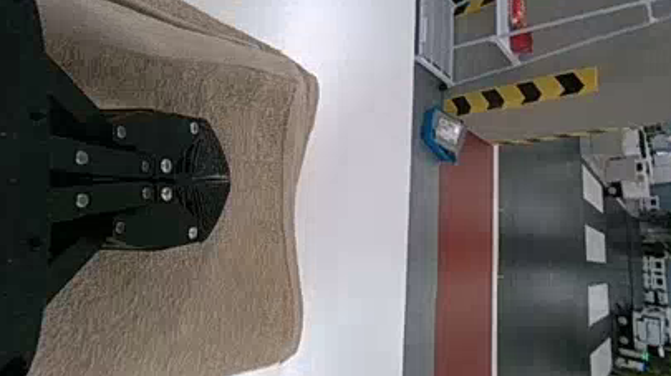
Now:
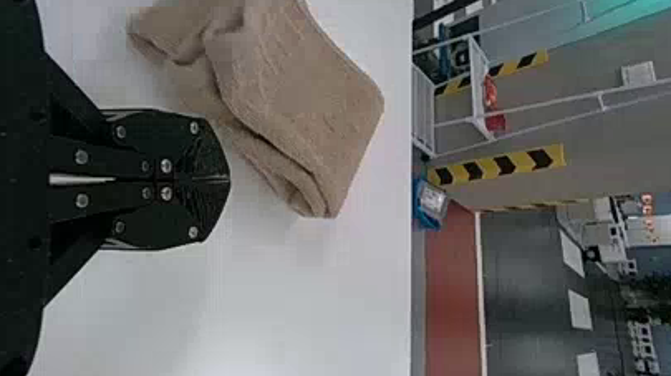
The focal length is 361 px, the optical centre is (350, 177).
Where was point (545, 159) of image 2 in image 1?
[576, 84]
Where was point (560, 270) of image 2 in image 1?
[579, 206]
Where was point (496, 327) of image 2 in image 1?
[509, 260]
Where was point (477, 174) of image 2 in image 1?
[498, 103]
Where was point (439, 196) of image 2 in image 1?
[456, 127]
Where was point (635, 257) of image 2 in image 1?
[658, 194]
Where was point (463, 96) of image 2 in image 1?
[485, 14]
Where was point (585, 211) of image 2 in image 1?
[611, 145]
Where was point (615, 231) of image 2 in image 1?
[641, 166]
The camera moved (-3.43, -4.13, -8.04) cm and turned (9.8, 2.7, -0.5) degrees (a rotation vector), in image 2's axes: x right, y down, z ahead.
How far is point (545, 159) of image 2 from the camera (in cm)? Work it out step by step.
Same point in image 1: (576, 84)
Lens distortion: small
Corrected for the turn = (576, 84) rotated by (-9.8, -2.7, 0.5) degrees = (548, 151)
Shift in y = 151 - 159 = -8 px, too small to triangulate
Depth by eye: about 190.2 cm
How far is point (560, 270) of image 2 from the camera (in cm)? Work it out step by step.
Same point in image 1: (579, 206)
Lens distortion: small
Corrected for the turn = (579, 206) rotated by (-9.8, -2.7, 0.5) degrees = (561, 270)
Shift in x = 561 - 560 = 1 px, too small to triangulate
Depth by eye: about 519.4 cm
